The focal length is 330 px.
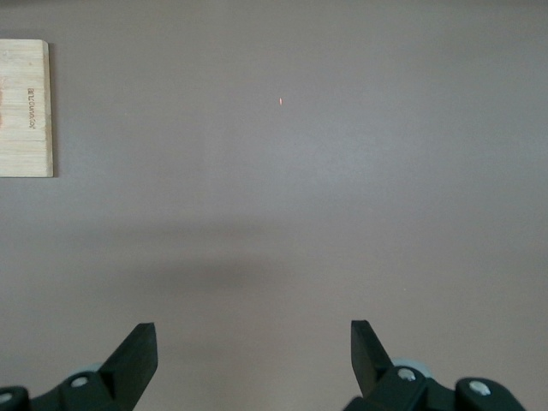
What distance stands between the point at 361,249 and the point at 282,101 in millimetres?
306

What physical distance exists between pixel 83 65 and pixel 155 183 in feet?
0.818

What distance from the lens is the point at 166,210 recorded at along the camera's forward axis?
610 millimetres

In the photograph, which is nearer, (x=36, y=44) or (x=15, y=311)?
(x=36, y=44)

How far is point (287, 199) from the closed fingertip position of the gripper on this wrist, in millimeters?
450

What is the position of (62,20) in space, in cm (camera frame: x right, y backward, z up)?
(-38.3, -59.0, 33.6)

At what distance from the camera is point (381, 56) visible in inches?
23.21

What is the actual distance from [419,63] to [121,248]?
0.642 m

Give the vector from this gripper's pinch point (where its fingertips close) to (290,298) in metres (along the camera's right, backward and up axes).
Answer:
(0.038, -0.454, -0.111)

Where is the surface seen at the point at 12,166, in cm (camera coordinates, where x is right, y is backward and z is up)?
(-47.5, -59.1, 7.3)

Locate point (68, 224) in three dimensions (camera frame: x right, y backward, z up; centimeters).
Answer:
(-38.8, -61.2, -3.3)

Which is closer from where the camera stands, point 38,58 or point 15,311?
point 38,58

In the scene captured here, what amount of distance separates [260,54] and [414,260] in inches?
18.50

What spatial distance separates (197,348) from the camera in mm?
625

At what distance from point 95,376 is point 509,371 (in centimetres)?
76.5

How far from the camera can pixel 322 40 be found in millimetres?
589

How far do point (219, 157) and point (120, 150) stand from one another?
0.601ft

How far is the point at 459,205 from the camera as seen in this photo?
23.81 inches

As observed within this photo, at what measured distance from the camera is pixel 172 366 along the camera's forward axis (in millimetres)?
627

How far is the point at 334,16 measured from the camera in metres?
0.586

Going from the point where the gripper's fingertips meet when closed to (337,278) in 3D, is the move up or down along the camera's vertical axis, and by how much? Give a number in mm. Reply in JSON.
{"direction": "down", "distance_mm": 74}

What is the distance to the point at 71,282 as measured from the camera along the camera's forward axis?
61.9 centimetres

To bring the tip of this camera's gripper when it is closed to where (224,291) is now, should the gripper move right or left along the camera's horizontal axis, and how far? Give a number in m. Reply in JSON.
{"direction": "left", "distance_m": 0.085}

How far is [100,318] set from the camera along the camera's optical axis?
0.623 meters
